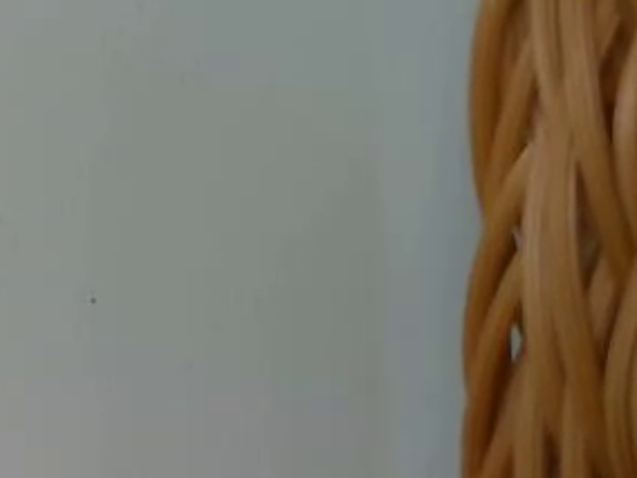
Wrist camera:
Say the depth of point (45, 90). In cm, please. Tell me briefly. About 21.6cm.
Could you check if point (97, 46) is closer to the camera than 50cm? yes
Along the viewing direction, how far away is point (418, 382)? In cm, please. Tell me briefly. 26.3cm from the camera.
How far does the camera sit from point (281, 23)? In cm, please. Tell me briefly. It's 24.3cm away.
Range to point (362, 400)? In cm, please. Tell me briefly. Roughly 25.4cm from the viewpoint.
